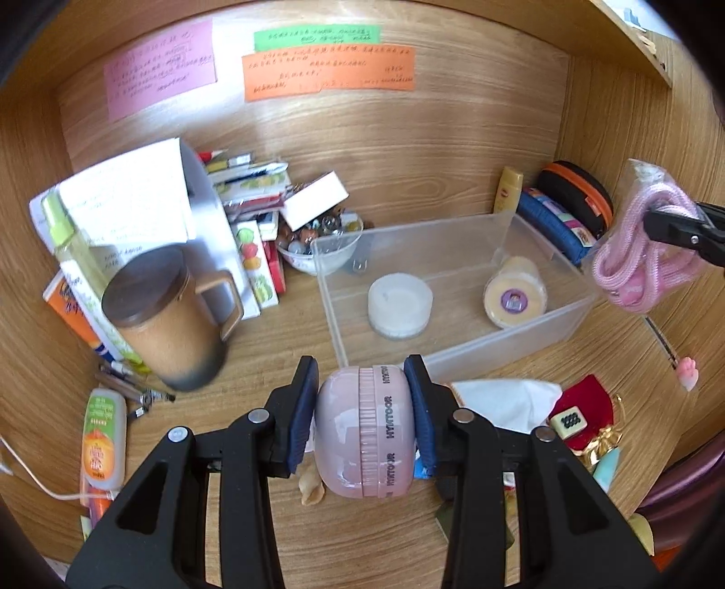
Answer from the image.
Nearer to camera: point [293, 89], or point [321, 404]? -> Point [321, 404].
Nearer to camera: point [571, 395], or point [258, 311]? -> Point [571, 395].
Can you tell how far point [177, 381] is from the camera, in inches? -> Approx. 8.1 inches.
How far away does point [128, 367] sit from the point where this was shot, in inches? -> Approx. 9.0 inches.
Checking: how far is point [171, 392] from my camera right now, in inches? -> Approx. 8.7 inches.
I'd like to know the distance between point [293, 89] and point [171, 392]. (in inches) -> Approx. 14.0 inches.
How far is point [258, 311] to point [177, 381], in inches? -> Approx. 4.8 inches.
